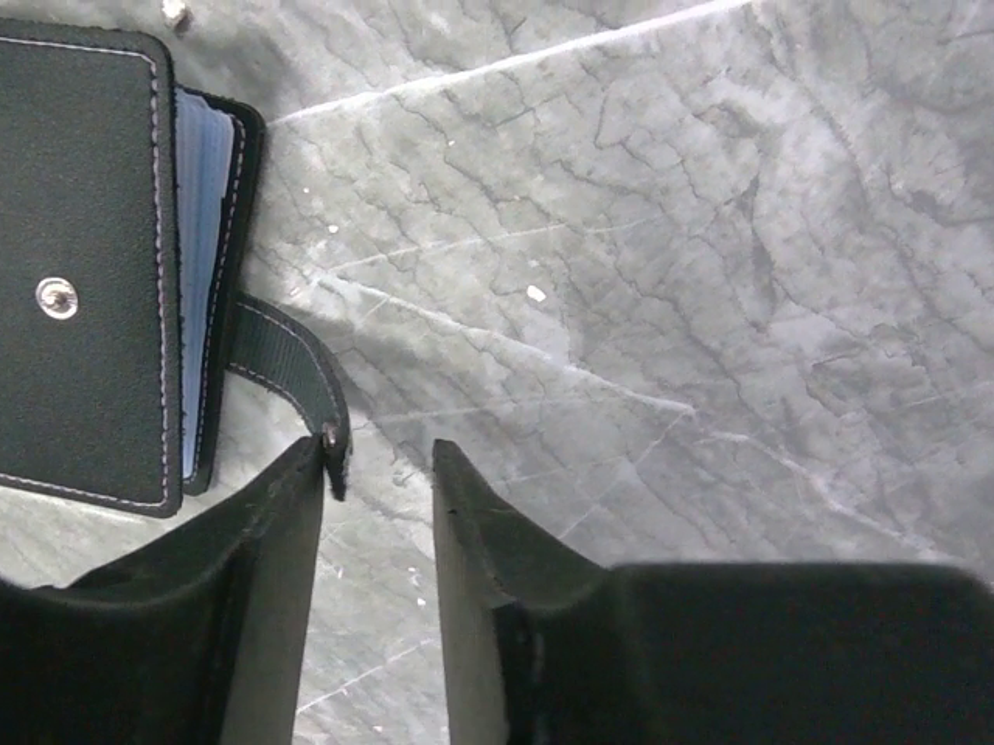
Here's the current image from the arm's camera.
sideways offset of the black folding card holder near (79, 166) from fingertips: left by 5.6 centimetres
TCP approach offset of the black folding card holder near (79, 166): 3.1 centimetres
